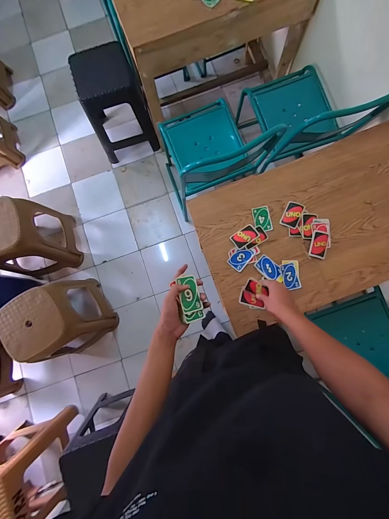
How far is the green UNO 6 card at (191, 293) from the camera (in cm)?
54.4
